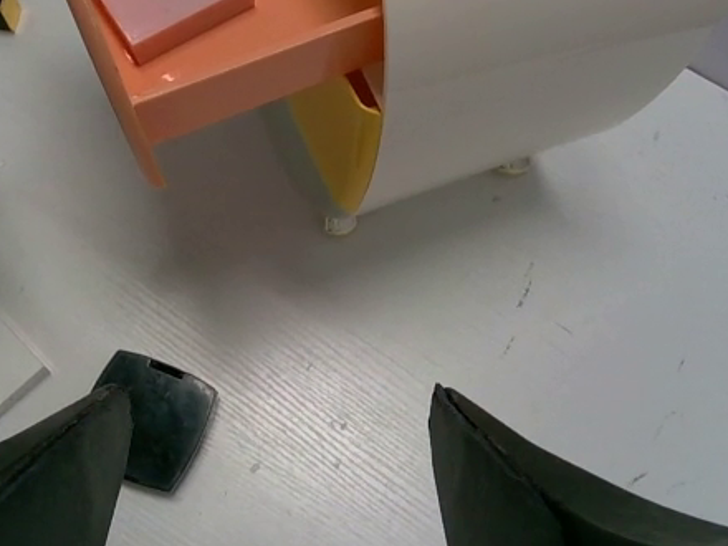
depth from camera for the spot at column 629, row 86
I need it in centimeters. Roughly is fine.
32 cm
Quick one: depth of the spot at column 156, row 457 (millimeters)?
336 mm
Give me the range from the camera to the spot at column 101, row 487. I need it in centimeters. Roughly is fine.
12 cm
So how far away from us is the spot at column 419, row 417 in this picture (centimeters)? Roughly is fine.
38 cm
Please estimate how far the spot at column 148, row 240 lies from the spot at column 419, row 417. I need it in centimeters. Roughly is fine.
20 cm
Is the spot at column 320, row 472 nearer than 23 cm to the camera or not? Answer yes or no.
No
